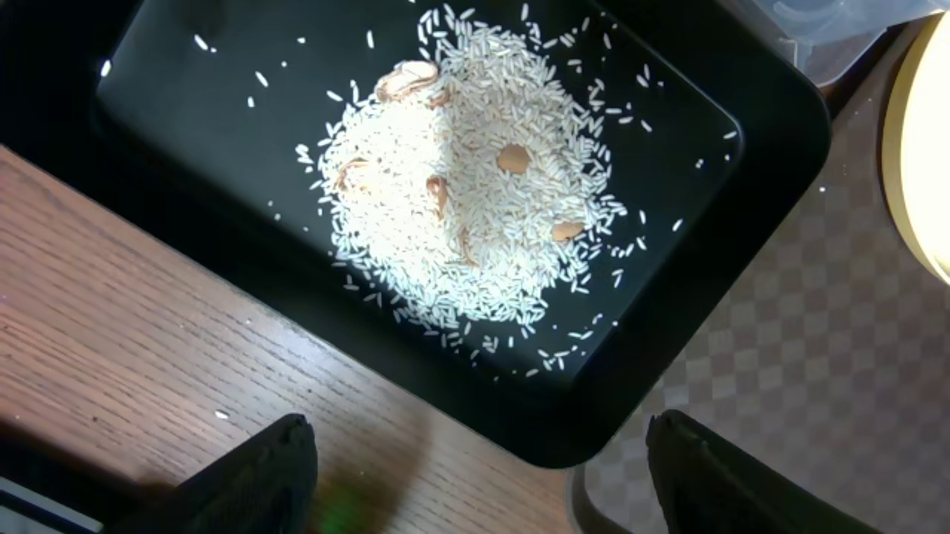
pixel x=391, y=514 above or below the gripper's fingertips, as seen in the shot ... below
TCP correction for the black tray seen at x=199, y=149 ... 5 inches left; 1 inch up
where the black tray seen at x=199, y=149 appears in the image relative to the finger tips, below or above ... above
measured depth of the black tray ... 8 inches
